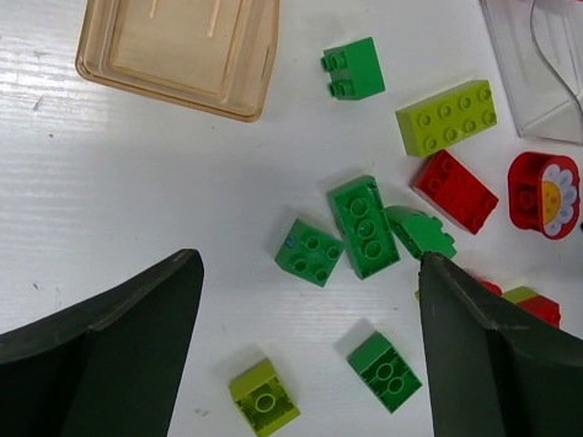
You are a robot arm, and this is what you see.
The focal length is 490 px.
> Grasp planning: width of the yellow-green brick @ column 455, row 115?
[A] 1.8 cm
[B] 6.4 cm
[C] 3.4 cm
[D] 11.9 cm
C
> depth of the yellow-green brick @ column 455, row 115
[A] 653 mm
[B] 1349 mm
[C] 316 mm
C
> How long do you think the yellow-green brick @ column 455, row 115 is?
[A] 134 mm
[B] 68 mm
B
